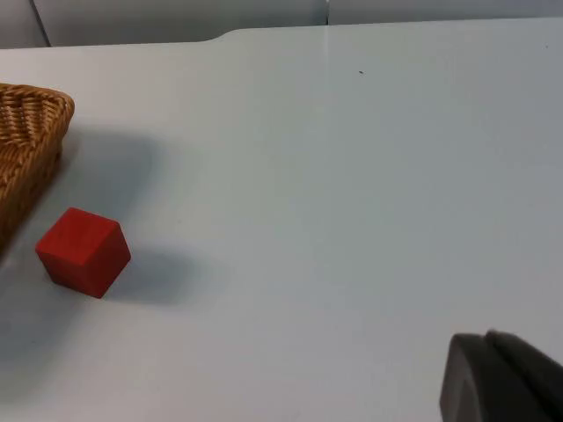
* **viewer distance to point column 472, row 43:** 71.6 centimeters.
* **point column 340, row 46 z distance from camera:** 72.4 centimeters.
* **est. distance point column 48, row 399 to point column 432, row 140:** 44.6 centimeters.
